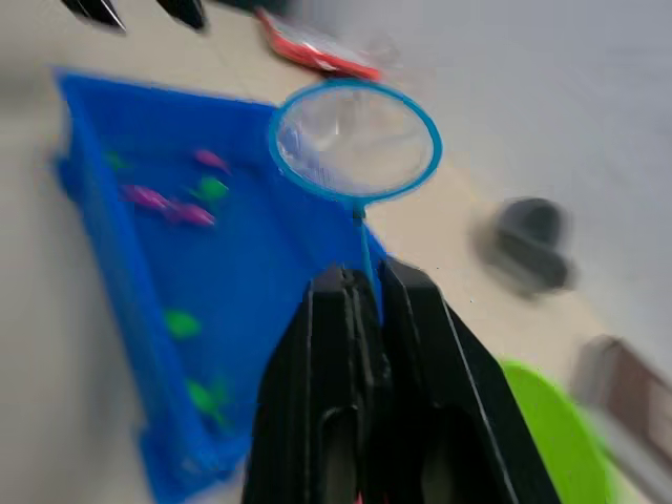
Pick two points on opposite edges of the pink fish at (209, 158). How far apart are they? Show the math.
Physical size ~ 3.2 cm
Edges: (194, 152), (228, 166)
Size in pixels = sqrt((228 - 194)**2 + (166 - 152)**2) = 37 px
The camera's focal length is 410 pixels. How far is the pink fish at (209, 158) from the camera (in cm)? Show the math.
Depth = focal length * physical size / size in pixels = 410 * 3.2 / 37 = 35.5 cm
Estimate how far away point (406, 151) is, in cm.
18.3
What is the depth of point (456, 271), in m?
0.506
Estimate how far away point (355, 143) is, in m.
0.191
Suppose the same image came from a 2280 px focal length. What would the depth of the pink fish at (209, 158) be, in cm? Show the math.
Depth = focal length * physical size / size in pixels = 2280 * 3.2 / 37 = 197.2 cm
